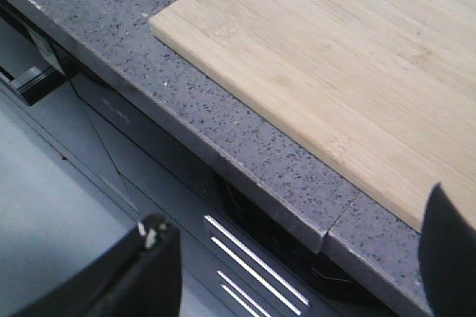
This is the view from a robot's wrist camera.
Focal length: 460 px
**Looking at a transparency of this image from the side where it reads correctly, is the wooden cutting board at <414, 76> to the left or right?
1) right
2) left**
1)

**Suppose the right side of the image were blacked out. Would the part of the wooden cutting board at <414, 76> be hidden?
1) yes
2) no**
1)

